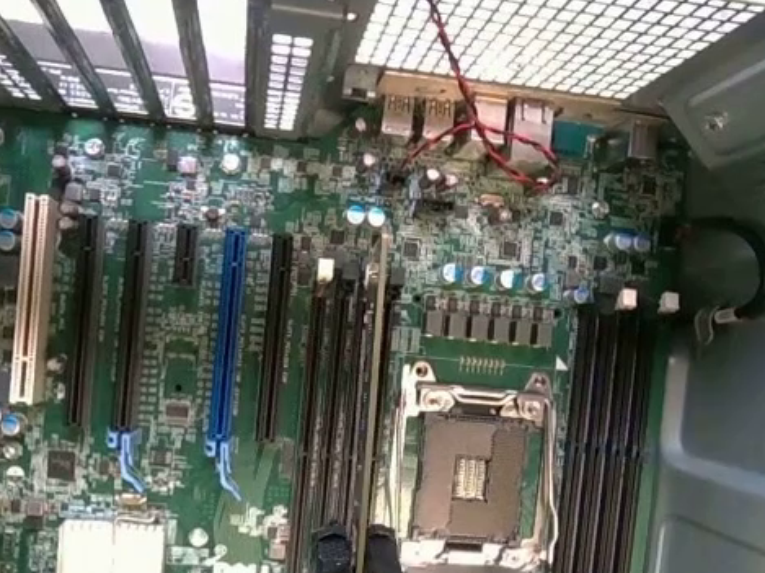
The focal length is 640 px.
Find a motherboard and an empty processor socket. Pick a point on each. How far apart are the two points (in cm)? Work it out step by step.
Motherboard: pixel (173, 346), depth ~ 28.1 cm
Empty processor socket: pixel (473, 479), depth ~ 29.4 cm
Gap in the image plane ~ 14.7 cm
Depth gap = 29.4 - 28.1 = 1.3 cm
Distance = sqrt(gap in the image plane**2 + depth gap**2) = sqrt(14.7**2 + 1.3**2) = 14.8 cm
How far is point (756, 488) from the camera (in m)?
0.247
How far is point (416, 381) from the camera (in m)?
0.290
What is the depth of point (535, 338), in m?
0.289
